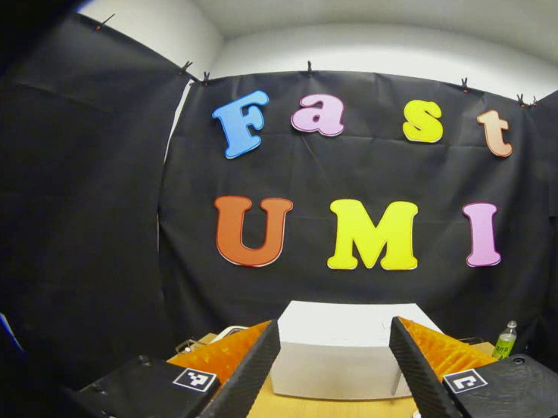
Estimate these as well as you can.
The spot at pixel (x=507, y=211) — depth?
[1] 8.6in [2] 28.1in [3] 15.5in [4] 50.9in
2

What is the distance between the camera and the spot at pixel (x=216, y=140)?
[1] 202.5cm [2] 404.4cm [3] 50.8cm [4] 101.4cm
4

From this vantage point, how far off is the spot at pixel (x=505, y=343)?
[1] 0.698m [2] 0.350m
2

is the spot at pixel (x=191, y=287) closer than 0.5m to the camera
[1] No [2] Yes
1

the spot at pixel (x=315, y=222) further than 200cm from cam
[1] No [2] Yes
1

